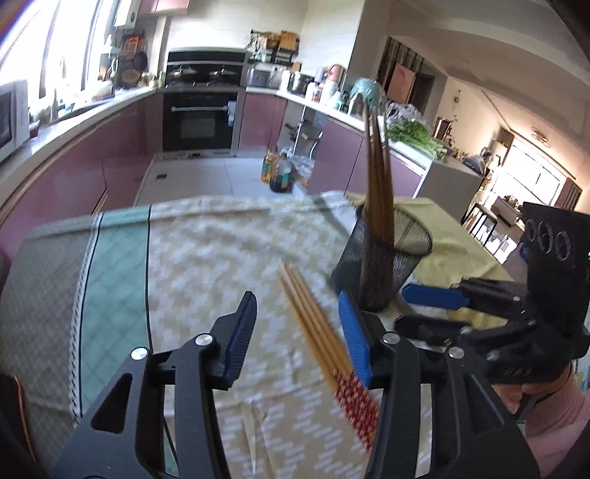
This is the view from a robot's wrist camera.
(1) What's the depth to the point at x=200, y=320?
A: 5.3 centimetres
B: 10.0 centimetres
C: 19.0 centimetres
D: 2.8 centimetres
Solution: C: 19.0 centimetres
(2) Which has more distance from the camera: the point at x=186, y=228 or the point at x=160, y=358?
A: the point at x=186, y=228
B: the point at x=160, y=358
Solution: A: the point at x=186, y=228
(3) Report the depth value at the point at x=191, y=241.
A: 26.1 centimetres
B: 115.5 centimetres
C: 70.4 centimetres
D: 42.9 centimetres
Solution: A: 26.1 centimetres
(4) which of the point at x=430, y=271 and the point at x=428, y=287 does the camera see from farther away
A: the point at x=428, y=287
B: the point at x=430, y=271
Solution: B: the point at x=430, y=271
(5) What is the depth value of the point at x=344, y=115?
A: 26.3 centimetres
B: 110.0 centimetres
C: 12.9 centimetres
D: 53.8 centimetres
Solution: B: 110.0 centimetres
